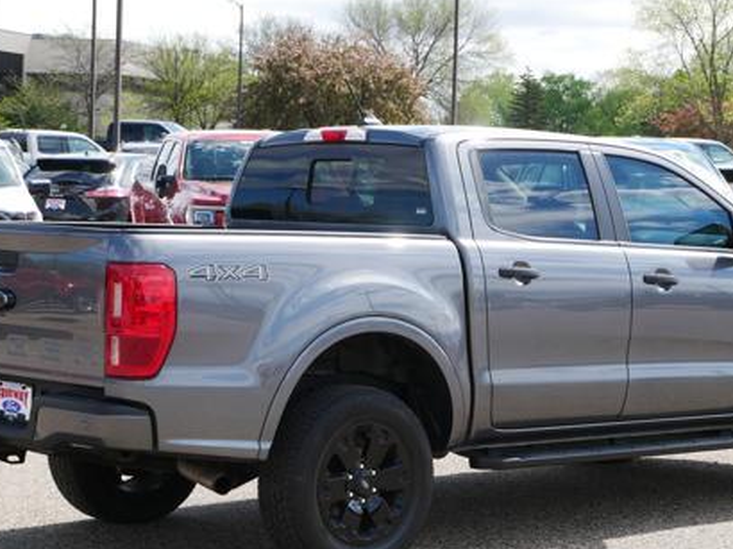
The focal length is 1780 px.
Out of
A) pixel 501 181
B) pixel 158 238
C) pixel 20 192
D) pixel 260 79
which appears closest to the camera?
pixel 158 238

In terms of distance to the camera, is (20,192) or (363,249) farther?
(20,192)

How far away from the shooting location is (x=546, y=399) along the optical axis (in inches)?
309

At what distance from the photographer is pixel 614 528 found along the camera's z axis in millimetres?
8347

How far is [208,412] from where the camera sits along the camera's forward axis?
6.72 m

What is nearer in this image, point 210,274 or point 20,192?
point 210,274

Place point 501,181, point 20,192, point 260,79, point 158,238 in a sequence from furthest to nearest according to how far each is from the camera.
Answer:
point 260,79, point 20,192, point 501,181, point 158,238

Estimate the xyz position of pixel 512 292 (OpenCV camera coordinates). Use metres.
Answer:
(0.63, 0.08, 7.73)

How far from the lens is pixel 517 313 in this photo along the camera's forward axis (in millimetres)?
7741

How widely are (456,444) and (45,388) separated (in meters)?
1.84

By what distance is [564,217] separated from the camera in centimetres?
816

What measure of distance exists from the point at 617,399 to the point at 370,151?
1.61 m

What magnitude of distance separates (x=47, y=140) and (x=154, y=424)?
35973 mm

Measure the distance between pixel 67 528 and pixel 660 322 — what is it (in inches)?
115

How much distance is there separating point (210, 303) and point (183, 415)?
44 cm

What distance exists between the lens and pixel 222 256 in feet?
22.2

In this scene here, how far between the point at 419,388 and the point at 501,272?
0.62 meters

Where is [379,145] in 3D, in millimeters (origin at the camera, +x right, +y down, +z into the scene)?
(61, -584, 8071)

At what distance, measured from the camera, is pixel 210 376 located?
6.74 meters

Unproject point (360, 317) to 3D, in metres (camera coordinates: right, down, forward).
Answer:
(-0.03, 0.17, 7.17)

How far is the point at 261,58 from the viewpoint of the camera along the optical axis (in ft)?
182

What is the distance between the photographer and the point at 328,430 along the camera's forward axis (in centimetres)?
695
